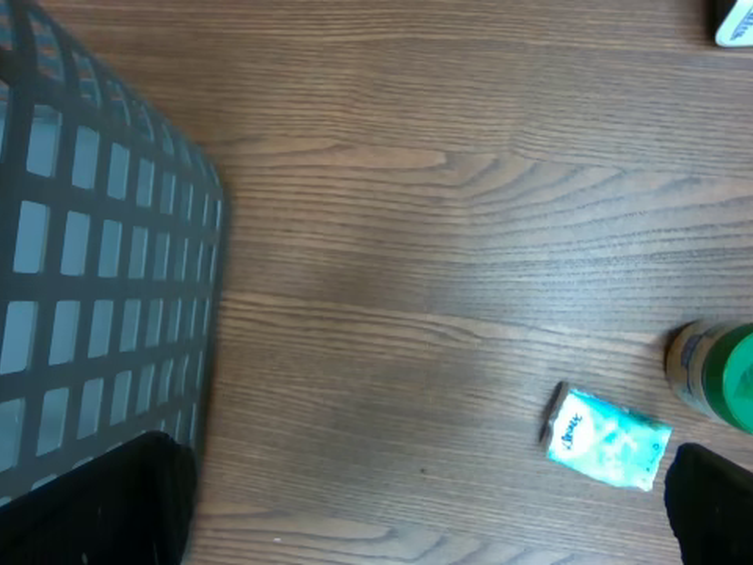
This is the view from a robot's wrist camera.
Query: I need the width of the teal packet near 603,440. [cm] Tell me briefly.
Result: The teal packet near 603,440 is approximately 5.0cm in width.
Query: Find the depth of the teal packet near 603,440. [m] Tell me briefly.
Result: Measured from the camera, the teal packet near 603,440 is 0.343m away.
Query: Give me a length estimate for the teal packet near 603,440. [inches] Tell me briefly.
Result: The longest measurement of the teal packet near 603,440 is around 3.0in.
